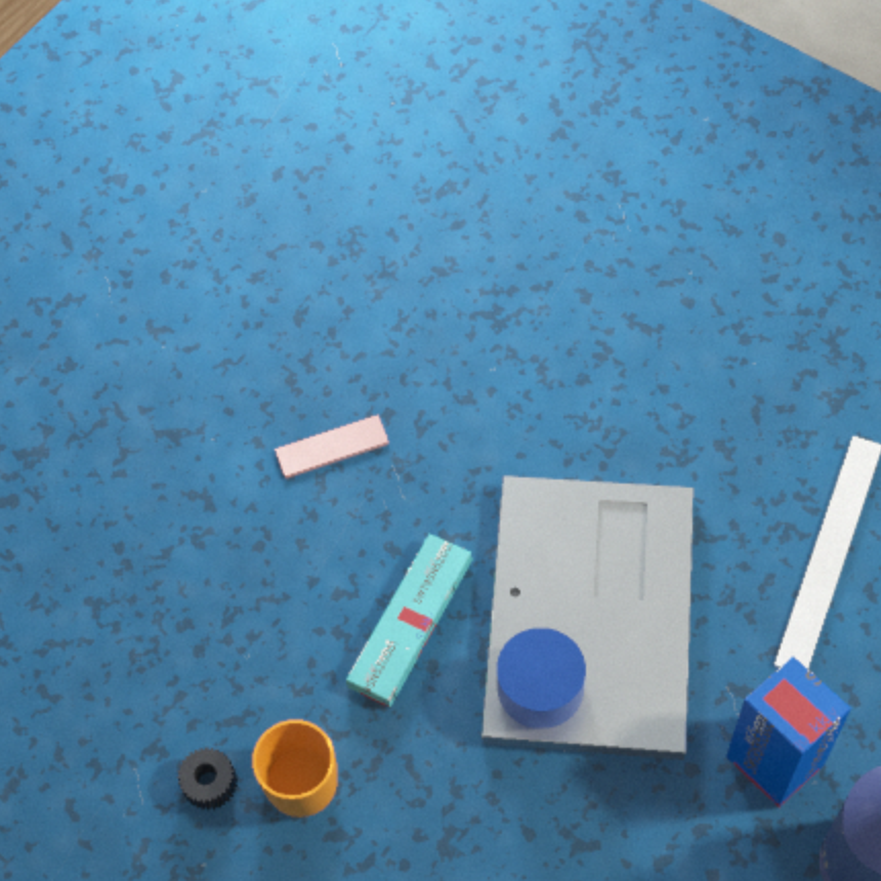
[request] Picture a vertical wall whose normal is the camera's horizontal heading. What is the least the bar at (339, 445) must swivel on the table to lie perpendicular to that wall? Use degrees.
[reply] 74°
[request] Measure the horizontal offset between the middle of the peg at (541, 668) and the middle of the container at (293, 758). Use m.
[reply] 0.151 metres
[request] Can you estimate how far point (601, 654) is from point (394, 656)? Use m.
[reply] 0.123 metres
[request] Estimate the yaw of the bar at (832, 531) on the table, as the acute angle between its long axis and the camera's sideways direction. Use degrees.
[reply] 68°
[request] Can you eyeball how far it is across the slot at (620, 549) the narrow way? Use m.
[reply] 0.030 metres
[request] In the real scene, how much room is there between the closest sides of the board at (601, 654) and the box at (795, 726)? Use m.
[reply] 0.024 metres
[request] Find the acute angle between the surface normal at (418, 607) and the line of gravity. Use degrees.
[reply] 0°
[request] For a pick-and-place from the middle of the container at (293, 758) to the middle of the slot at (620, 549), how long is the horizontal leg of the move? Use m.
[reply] 0.239 metres
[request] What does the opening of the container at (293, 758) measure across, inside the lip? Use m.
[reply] 0.043 metres
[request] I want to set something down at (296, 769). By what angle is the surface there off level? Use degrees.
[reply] 0°
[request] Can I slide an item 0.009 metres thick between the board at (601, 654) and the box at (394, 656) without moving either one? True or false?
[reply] true
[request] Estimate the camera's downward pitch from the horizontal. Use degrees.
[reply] 61°
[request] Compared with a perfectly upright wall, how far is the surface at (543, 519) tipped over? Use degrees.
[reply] 90°
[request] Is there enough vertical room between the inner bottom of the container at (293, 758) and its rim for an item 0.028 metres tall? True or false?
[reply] true
